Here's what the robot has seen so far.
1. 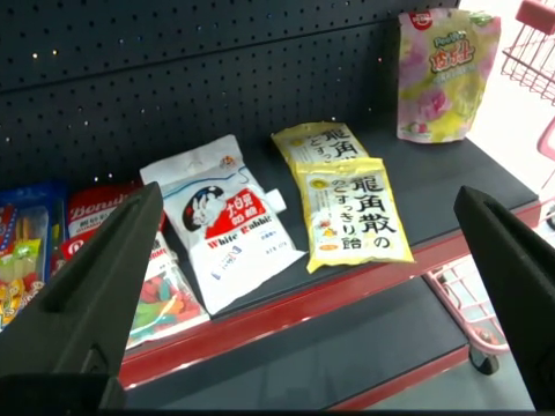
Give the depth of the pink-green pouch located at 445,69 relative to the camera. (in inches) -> 23.3 inches
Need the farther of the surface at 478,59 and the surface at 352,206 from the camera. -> The surface at 478,59
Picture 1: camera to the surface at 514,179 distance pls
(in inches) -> 23.2 inches
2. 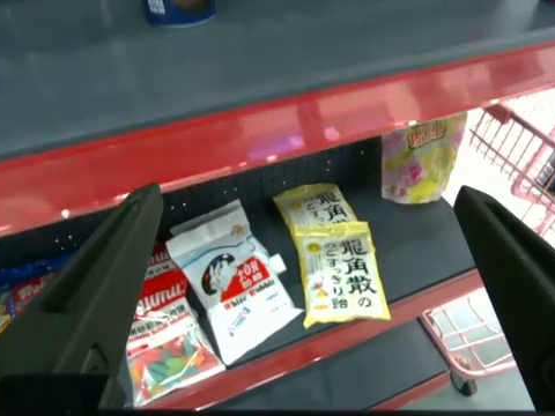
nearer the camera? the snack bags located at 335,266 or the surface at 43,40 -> The surface at 43,40
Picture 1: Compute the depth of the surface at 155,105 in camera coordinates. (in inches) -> 21.3 inches
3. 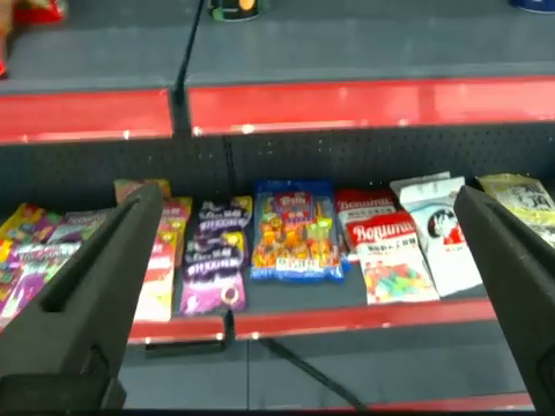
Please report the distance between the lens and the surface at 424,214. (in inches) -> 27.9 inches
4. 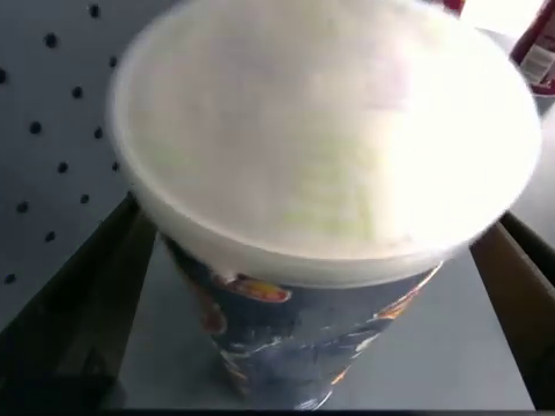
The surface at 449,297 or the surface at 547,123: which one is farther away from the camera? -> The surface at 547,123
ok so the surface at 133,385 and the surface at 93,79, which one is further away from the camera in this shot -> The surface at 133,385
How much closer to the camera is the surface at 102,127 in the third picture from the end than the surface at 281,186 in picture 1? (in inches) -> 13.3 inches
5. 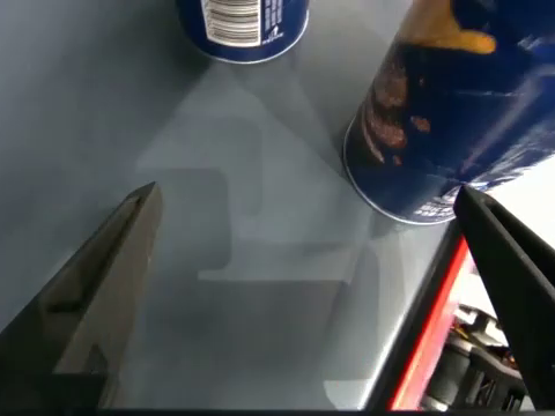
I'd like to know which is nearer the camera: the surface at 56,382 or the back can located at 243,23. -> The surface at 56,382
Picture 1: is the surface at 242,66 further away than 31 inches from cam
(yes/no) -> No
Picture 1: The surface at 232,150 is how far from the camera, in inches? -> 21.5 inches
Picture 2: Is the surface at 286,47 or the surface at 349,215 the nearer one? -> The surface at 286,47
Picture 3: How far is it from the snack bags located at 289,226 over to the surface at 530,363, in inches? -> 24.7 inches
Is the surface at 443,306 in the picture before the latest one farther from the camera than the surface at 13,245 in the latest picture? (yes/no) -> Yes
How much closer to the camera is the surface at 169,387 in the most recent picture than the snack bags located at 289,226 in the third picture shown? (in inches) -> 22.4 inches
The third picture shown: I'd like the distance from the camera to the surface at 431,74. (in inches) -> 13.3 inches
